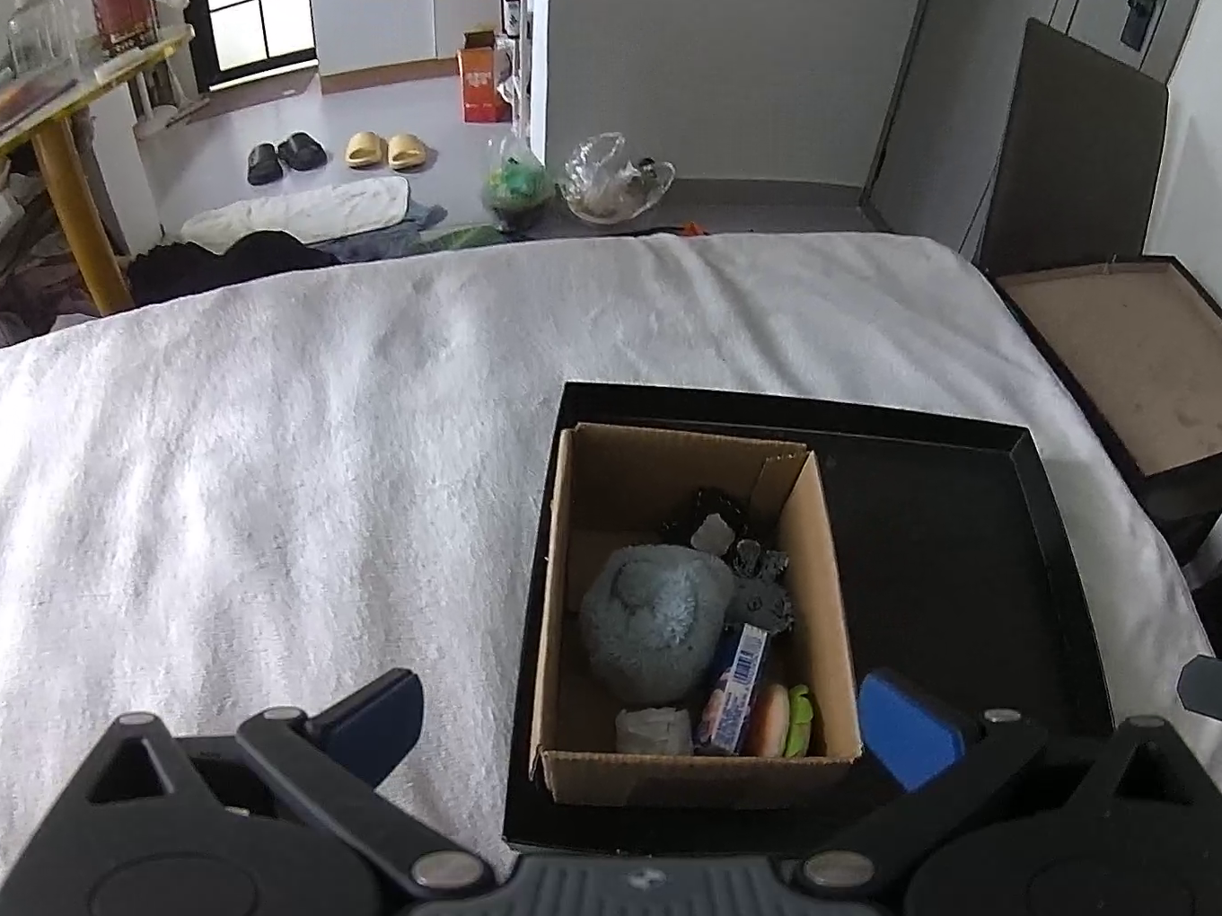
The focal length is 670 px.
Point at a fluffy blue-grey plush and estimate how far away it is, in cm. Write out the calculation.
Pixel: (651, 621)
Edge pixels: (627, 705), (671, 545)
Apparent size = √((671 − 627)² + (705 − 545)²) = 166 px
Real size ≈ 9.3 cm
Depth = focal length × real size / apparent size = 670 × 9.3 / 166 = 37.5 cm
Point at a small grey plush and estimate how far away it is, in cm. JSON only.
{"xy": [760, 603], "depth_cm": 40.0}
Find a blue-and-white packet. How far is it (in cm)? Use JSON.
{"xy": [736, 687], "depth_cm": 33.4}
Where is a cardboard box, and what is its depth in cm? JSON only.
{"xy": [830, 581], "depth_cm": 34.8}
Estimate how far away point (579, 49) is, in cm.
121.3
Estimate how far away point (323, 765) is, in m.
0.08
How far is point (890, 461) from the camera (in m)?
0.52
